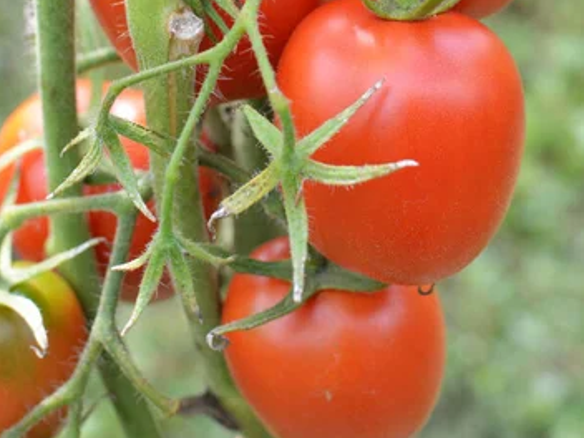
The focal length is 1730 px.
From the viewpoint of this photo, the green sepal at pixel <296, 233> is 34.9 centimetres away.
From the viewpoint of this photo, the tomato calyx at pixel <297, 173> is 35.4 centimetres away.
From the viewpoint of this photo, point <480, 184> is 39.0 centimetres away.
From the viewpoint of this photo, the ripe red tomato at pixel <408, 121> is 38.1 centimetres away.
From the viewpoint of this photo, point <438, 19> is 39.5 centimetres away.
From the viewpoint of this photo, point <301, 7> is 41.3 centimetres away.
